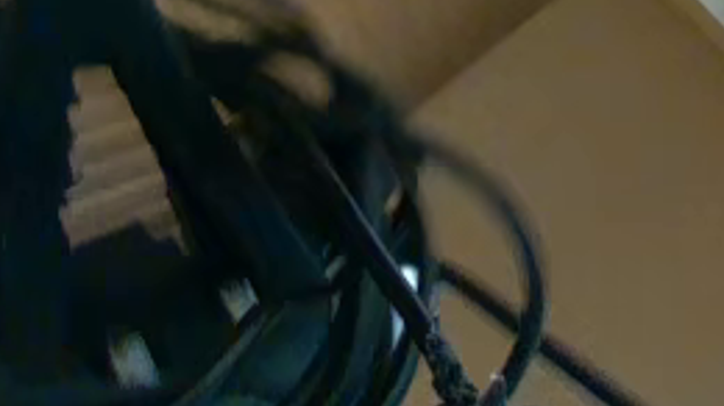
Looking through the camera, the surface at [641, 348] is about 89.6 centimeters away.
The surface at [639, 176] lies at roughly 93.0 centimeters from the camera.
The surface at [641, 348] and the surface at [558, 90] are 28.8 centimeters apart.
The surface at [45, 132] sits 14.2 centimeters from the camera.
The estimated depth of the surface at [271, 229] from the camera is 16.0 centimeters.
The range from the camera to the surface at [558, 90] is 96.4 centimeters.
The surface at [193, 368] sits 15.7 centimeters from the camera.
